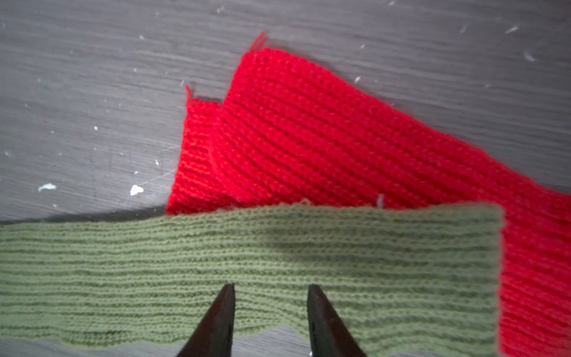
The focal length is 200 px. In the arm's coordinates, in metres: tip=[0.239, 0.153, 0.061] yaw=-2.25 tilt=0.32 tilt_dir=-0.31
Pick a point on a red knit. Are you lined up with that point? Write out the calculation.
Red knit: at (309, 139)
Where the gripper would land: (286, 253)
Error right in the picture ≈ 0.013 m
Error up in the picture ≈ 0.068 m
Picture right, in the arm's axes = (cos(yaw), sin(yaw)) = (cos(-2.25), sin(-2.25)) = (-0.628, -0.778)
Picture up, in the arm's axes = (-sin(yaw), cos(yaw)) = (0.778, -0.628)
Move = error right · picture right + error up · picture up = 0.013 · (-0.628, -0.778) + 0.068 · (0.778, -0.628) = (0.045, -0.053) m
Goal = tip + move = (0.239, 0.153) + (0.045, -0.053) = (0.284, 0.100) m
Distance to move = √(0.045² + (-0.053)²) = 0.070 m
Lined up (within 0.02 m)? 0.070 ≥ 0.02, so no
